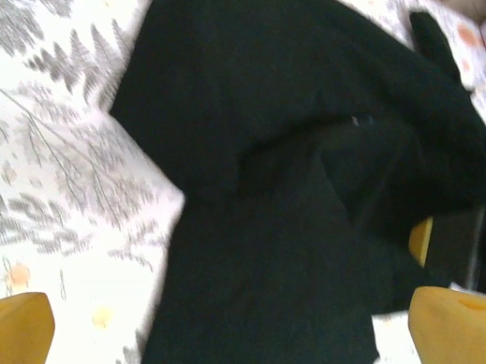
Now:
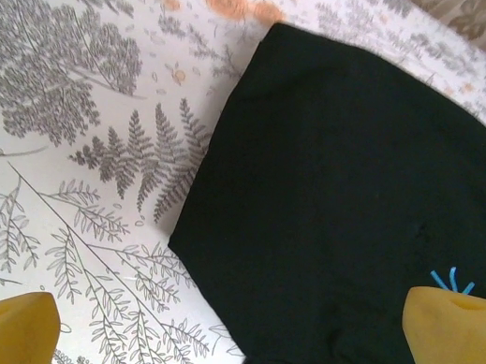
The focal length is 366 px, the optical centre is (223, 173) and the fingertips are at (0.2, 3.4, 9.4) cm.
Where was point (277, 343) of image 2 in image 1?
[207, 185]
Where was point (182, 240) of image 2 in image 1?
[120, 109]
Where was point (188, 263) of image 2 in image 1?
[129, 124]
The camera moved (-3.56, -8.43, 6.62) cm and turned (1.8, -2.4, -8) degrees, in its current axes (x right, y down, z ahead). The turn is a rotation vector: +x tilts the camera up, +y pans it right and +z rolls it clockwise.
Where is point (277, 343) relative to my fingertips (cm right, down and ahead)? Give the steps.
Same point in image 1: (207, 185)
Lens distortion: small
With the camera's turn undone = (207, 185) rotated by (-1.8, 2.4, 8) degrees = (220, 195)
Disparity in y = 195 - 343 = -148 px
Pixels from centre = 195 - 173 = 22 px
Depth = (focal length · move down - pixels from centre · move ahead) / disparity = (366 · (-8.43) - 22 · 6.62) / (-148) = (-3085.38 - 145.64) / (-148) = -3231.02 / (-148) = 21.8 cm
Right of the camera = (x - centre x) · depth / focal length = (277 - 223) · 21.8 / 366 = 3.2 cm
Down from the camera = (y - centre y) · depth / focal length = (343 - 173) · 21.8 / 366 = 10.1 cm
From the fingertips = (right, down, depth) - fingertips = (3.2, 10.1, 21.8) - (0.2, 3.4, 9.4) = (3.0, 6.7, 12.4) cm
Between the fingers? no
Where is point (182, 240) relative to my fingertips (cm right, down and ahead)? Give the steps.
Same point in image 1: (120, 109)
Lens distortion: small
With the camera's turn undone = (120, 109) rotated by (-1.8, 2.4, 8) degrees = (146, 109)
Disparity in y = 109 - 240 = -131 px
Pixels from centre = 109 - 173 = -64 px
Depth = (focal length · move down - pixels from centre · move ahead) / disparity = (366 · (-8.43) - (-64) · 6.62) / (-131) = (-3085.38 - (-423.68)) / (-131) = -2661.7 / (-131) = 20.3 cm
Right of the camera = (x - centre x) · depth / focal length = (182 - 223) · 20.3 / 366 = -2.3 cm
Down from the camera = (y - centre y) · depth / focal length = (240 - 173) · 20.3 / 366 = 3.7 cm
From the fingertips = (right, down, depth) - fingertips = (-2.3, 3.7, 20.3) - (0.2, 3.4, 9.4) = (-2.5, 0.3, 10.9) cm
Between the fingers? no
